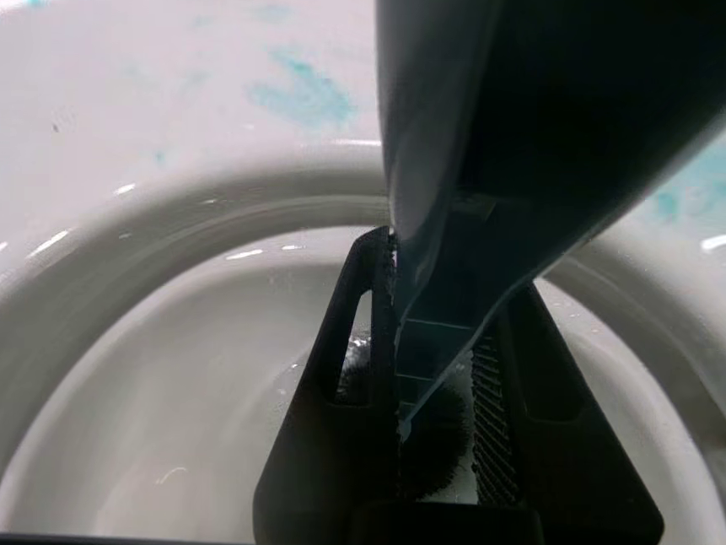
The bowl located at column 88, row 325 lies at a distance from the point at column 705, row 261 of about 19.4 cm.
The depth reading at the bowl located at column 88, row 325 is 19.0 cm.
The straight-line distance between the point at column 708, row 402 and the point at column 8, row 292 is 20.9 cm.
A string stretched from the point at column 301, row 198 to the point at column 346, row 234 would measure 3.1 cm.
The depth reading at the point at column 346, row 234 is 19.2 cm.
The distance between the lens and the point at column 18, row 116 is 15.8 cm.
